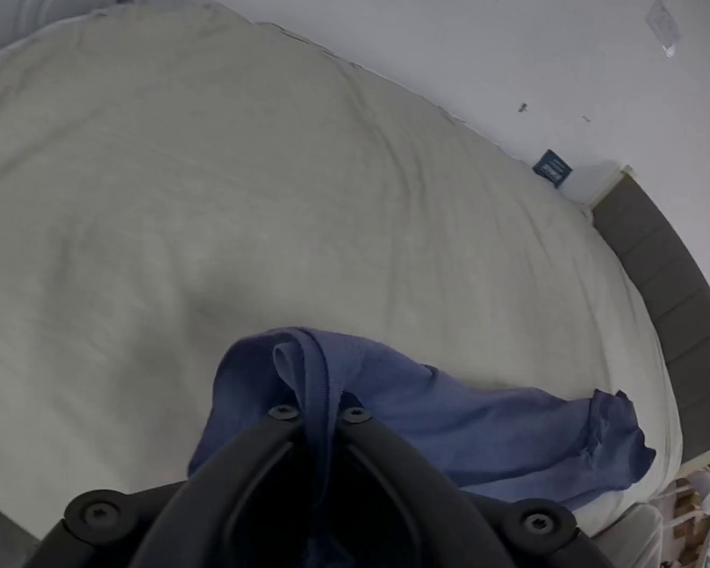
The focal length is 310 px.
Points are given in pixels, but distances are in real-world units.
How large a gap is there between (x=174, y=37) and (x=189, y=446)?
715 mm

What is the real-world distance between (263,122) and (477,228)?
36.2 cm

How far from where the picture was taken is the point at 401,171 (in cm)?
44.8

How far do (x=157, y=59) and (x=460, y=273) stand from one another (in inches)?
23.10

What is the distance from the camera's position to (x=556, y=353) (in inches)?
16.17

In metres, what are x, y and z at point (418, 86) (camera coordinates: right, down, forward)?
(0.243, -0.700, 0.935)

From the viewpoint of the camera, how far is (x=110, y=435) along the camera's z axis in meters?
0.133

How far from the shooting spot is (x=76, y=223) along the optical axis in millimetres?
178

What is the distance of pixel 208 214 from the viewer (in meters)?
0.250

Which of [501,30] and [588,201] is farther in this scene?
[588,201]

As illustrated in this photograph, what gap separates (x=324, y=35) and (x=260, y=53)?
1.520 ft

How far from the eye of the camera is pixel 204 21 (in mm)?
530

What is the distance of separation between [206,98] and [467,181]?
1.613 feet

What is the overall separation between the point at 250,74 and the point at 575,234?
98.5 cm

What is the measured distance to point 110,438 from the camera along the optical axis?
0.131 m

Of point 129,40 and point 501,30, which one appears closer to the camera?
point 129,40

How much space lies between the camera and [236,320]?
0.707 ft

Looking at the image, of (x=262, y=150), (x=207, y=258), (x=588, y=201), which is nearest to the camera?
(x=207, y=258)

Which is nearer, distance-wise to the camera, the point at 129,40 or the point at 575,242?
the point at 129,40

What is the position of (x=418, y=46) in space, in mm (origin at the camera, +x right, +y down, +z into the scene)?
(236, -797, 819)

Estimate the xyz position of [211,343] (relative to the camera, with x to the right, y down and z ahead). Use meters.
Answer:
(-0.099, 0.043, 0.197)

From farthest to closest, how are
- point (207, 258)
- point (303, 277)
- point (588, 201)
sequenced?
point (588, 201) > point (303, 277) > point (207, 258)

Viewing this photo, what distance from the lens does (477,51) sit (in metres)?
0.804
